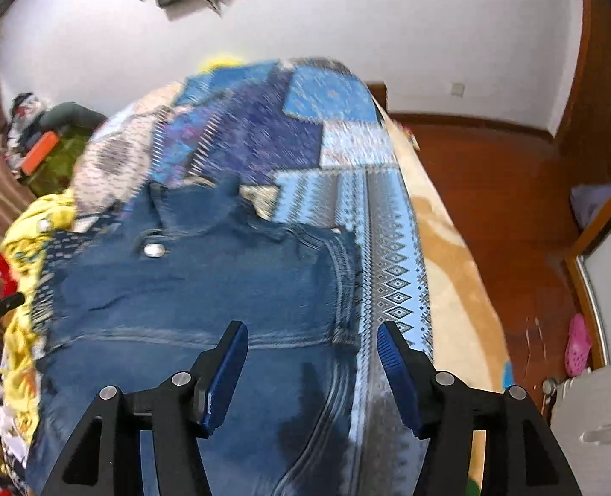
range offset point (439, 122) behind point (519, 232) ... 0.444 meters
farther target (point (295, 233), point (381, 59)) ... point (381, 59)
point (491, 387) distance from point (381, 59) ... 1.433 meters
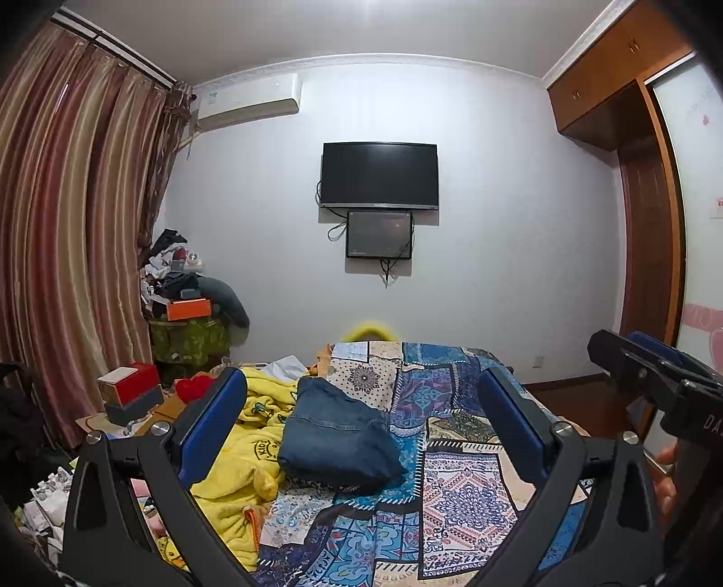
range offset point (424, 324) behind point (318, 423) ... 1.218 meters
farther target (point (220, 219), point (155, 346)) ... point (220, 219)
point (155, 346) distance from point (543, 469) ... 1.914 meters
